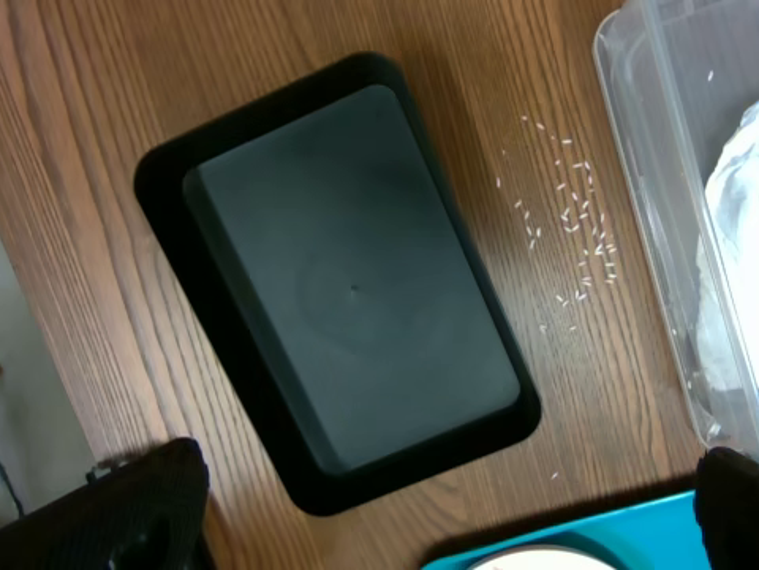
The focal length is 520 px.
**Question:** Give the lateral move that would center the gripper on the black tray at (x=296, y=200).
**Answer:** 112 millimetres left

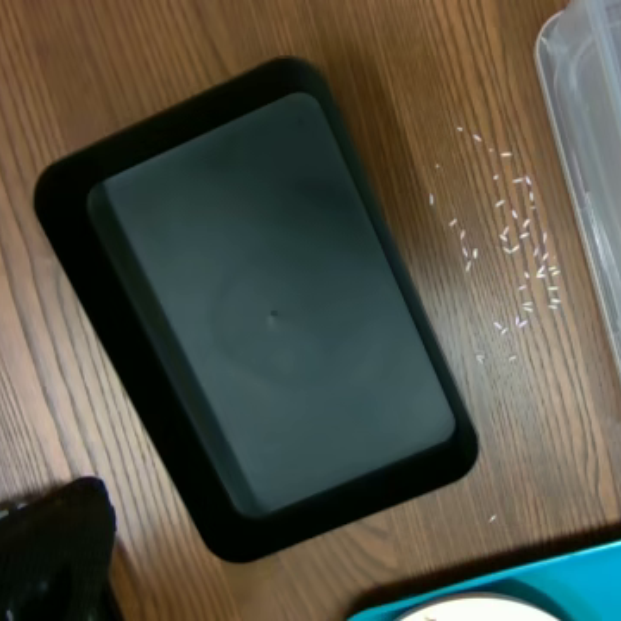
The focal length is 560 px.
**Question:** Give the lateral move that would center the gripper on the black tray at (x=214, y=226).
**Answer:** 110 millimetres left

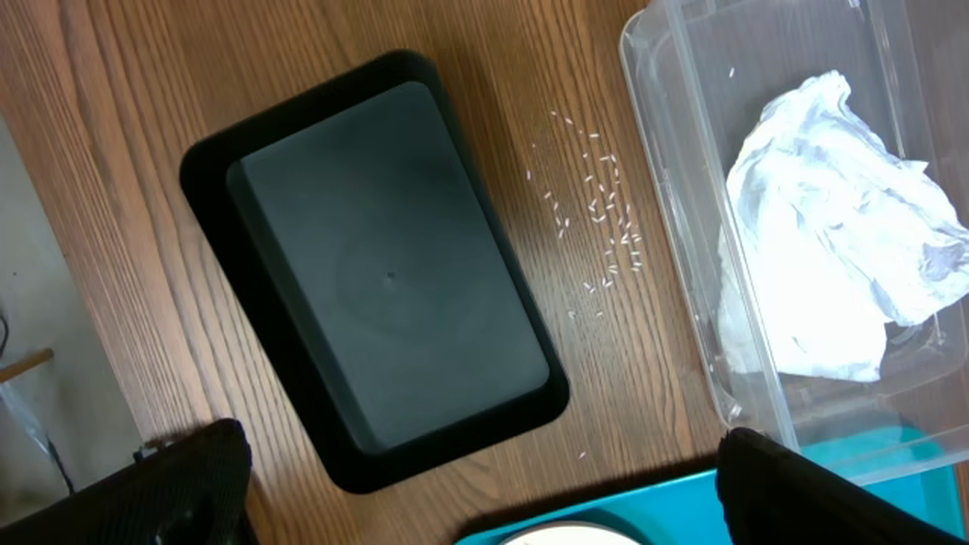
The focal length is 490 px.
**Question:** Give the lateral move that would center the gripper on the black tray at (x=335, y=191).
**Answer:** 112 millimetres left

